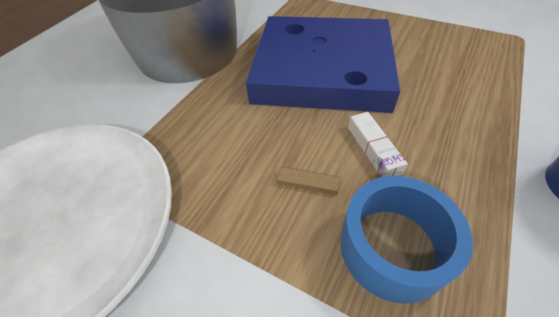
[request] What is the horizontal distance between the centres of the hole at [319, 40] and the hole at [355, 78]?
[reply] About 10.2 cm.
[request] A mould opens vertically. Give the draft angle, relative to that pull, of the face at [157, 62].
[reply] About 7°.
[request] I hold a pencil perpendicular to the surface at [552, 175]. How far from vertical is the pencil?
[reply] About 87°.
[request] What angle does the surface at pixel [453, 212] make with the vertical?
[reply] About 90°.
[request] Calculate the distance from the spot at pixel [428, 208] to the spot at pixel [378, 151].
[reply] About 8.3 cm.
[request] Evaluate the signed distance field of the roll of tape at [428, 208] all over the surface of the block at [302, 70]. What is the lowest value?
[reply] About 13.8 cm.
